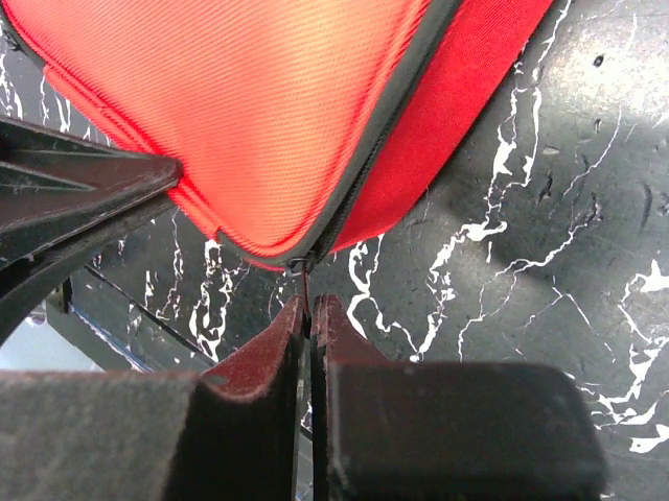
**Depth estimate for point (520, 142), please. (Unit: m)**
0.194

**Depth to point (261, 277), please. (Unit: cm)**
30.7

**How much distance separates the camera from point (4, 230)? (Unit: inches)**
5.9

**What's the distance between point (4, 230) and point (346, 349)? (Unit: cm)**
14.2

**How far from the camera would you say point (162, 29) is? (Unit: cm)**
15.9

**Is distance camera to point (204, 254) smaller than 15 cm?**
nope

